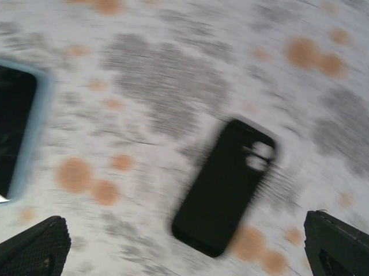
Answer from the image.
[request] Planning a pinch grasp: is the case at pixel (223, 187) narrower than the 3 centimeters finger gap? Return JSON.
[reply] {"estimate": false}
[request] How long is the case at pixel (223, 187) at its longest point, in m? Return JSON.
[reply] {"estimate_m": 0.162}
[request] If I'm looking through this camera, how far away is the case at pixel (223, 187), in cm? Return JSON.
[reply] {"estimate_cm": 28.7}
